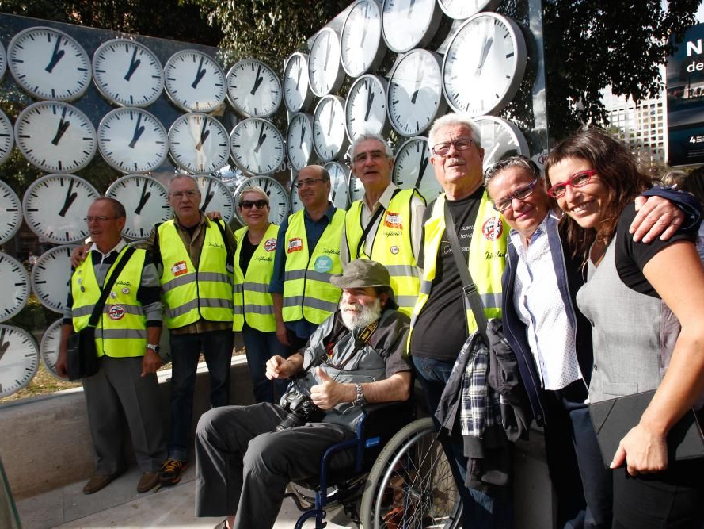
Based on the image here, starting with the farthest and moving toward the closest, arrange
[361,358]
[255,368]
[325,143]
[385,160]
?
1. [325,143]
2. [255,368]
3. [385,160]
4. [361,358]

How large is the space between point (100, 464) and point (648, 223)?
3595mm

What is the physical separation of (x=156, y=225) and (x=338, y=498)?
2409mm

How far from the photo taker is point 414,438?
231 cm

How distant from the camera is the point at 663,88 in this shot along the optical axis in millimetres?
7261

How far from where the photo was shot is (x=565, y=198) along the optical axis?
147 cm

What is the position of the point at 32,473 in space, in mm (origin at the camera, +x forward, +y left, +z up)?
(3487, 2108, -1373)

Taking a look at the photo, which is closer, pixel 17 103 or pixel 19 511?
pixel 19 511

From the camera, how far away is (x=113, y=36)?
435 cm

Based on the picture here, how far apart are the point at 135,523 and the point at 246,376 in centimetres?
146

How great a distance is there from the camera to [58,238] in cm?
399

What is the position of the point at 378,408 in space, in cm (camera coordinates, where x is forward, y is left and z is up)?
(231, -12, -64)

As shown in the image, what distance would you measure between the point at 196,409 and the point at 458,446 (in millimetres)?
2519

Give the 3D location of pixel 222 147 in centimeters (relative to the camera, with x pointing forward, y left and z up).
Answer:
(476, 118, 106)

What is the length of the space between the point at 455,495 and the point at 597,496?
103 cm

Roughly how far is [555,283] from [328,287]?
5.88 ft

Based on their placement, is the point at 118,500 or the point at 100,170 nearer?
the point at 118,500

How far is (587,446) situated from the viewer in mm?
1636

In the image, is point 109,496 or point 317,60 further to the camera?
point 317,60

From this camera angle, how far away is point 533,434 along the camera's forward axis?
7.30 feet

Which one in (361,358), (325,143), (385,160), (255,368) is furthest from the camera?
(325,143)

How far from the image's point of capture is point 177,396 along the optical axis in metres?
3.62

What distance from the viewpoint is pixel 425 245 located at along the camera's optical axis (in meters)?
2.37
